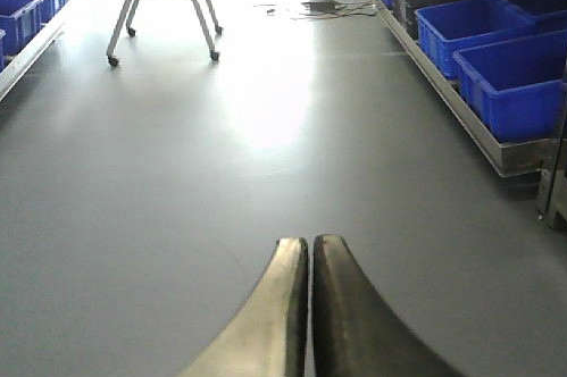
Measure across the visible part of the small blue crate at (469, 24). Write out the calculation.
Physical size: about 35.1 cm
Edges: (424, 51), (505, 3)
Apparent size = sqrt((505 - 424)^2 + (51 - 3)^2) = 94 px
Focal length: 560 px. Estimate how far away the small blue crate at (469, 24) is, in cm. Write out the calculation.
Distance from the camera = focal length * physical size / apparent size = 560 * 35.1 / 94 = 209.1 cm
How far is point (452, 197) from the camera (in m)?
1.758
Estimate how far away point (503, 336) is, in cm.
127.1
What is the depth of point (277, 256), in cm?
10.5
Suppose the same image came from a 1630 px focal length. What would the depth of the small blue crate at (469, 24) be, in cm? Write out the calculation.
Distance from the camera = focal length * physical size / apparent size = 1630 * 35.1 / 94 = 608.6 cm
